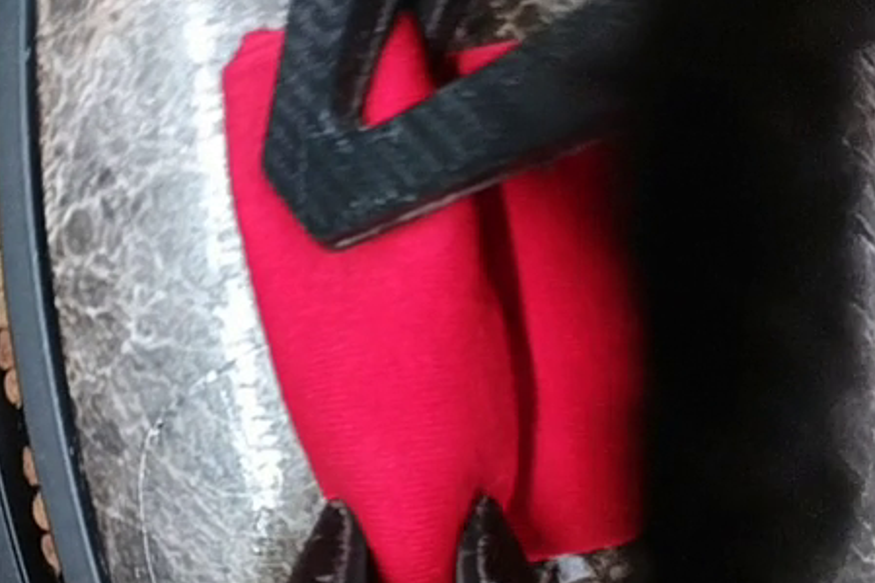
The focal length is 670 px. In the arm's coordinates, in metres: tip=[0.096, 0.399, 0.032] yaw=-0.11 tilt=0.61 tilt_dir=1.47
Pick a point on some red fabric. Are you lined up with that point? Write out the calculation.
Red fabric: at (456, 353)
Spot straight below the gripper: (414, 536)
Error right in the picture ≈ 0.005 m
Error up in the picture ≈ 0.024 m
Picture right, in the arm's axes = (cos(yaw), sin(yaw)) = (cos(-0.11), sin(-0.11)) = (0.994, -0.110)
Picture up, in the arm's axes = (-sin(yaw), cos(yaw)) = (0.110, 0.994)
Move = error right * picture right + error up * picture up = 0.005 * (0.994, -0.110) + 0.024 * (0.110, 0.994) = (0.008, 0.023) m
New position = tip + move = (0.096, 0.399) + (0.008, 0.023) = (0.104, 0.422) m
Length of the move = sqrt(0.008^2 + 0.023^2) = 0.024 m
Lined up (within 0.02 m)? 0.024 >= 0.02, so no
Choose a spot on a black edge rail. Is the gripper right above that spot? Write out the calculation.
Black edge rail: at (24, 242)
Spot straight below the gripper: (414, 536)
Error right in the picture ≈ -0.069 m
Error up in the picture ≈ 0.040 m
Picture right, in the arm's axes = (cos(yaw), sin(yaw)) = (cos(-0.11), sin(-0.11)) = (0.994, -0.110)
Picture up, in the arm's axes = (-sin(yaw), cos(yaw)) = (0.110, 0.994)
Move = error right * picture right + error up * picture up = -0.069 * (0.994, -0.110) + 0.040 * (0.110, 0.994) = (-0.064, 0.047) m
New position = tip + move = (0.096, 0.399) + (-0.064, 0.047) = (0.032, 0.446) m
Length of the move = sqrt((-0.064)^2 + 0.047^2) = 0.079 m
Lined up (within 0.02 m)? 0.079 >= 0.02, so no
